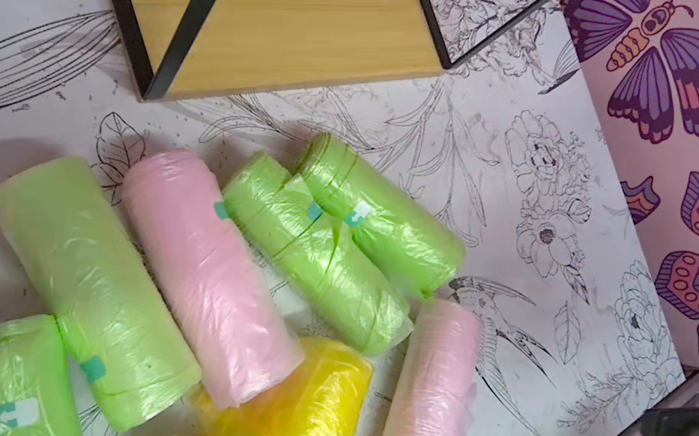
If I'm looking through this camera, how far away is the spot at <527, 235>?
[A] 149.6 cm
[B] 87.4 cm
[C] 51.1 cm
C
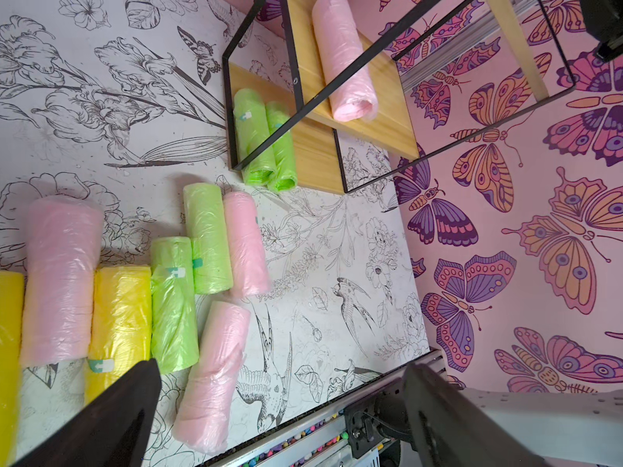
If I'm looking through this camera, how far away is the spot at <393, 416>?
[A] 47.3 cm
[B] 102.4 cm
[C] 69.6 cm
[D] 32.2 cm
A
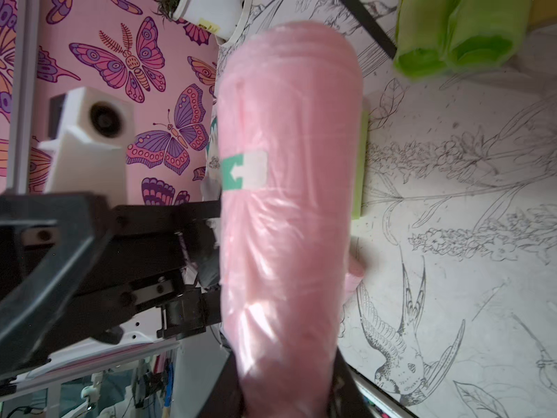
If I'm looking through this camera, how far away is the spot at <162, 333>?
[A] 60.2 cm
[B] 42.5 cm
B
